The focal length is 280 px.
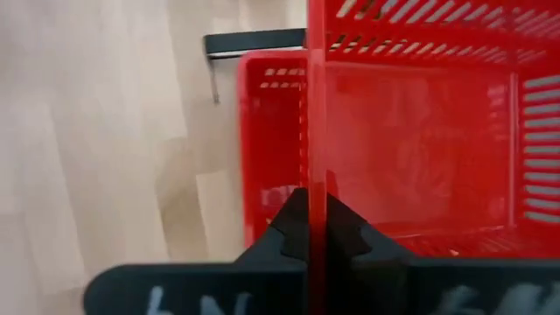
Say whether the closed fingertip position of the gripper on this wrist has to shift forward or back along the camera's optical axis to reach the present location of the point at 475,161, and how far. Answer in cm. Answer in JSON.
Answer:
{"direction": "forward", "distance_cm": 12.4}

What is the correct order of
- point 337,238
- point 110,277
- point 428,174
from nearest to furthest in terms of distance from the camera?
point 110,277 → point 337,238 → point 428,174

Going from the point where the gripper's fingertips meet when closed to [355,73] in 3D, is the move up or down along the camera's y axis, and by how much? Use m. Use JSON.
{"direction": "up", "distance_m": 0.081}

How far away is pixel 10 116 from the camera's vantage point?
303 mm

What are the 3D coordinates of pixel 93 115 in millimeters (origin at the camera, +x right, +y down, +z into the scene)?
(-212, -49, 319)

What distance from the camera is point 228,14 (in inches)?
13.48

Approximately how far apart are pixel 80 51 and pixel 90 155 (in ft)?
0.38

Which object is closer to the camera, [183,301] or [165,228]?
[183,301]

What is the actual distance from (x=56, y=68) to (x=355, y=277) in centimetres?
38.3

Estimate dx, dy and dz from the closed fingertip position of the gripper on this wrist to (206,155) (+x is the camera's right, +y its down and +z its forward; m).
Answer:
(-0.100, -0.022, 0.239)

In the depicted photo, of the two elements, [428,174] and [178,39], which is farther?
[178,39]

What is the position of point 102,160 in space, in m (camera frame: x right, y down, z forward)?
(-0.204, 0.003, 0.324)

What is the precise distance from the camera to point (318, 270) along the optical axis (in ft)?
0.26

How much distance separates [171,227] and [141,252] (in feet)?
0.15

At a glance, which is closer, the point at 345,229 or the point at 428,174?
the point at 345,229

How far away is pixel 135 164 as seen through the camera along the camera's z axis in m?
0.33

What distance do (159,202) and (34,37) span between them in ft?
0.73

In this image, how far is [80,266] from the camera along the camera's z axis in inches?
12.87

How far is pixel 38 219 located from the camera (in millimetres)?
315

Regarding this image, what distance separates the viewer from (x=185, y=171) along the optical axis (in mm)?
344

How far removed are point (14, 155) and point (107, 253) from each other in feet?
0.48

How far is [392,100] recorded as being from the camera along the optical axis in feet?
0.71

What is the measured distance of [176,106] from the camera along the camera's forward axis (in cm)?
33.7

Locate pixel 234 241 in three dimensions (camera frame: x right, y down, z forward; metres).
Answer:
(-0.057, 0.107, 0.362)

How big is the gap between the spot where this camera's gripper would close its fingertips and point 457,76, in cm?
19.4

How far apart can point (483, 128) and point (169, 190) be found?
0.33 metres

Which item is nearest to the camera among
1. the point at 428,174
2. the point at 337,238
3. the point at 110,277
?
the point at 110,277
